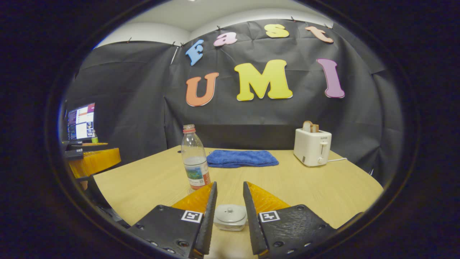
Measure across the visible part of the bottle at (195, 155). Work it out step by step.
Physical size ≈ 6.2 cm
Endpoints: (182, 159), (205, 153)
Size in the image = sqrt((205 - 182)^2 + (159 - 153)^2) = 24 px
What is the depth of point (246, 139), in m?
0.82
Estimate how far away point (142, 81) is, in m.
0.77
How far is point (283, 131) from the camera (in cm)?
69.1
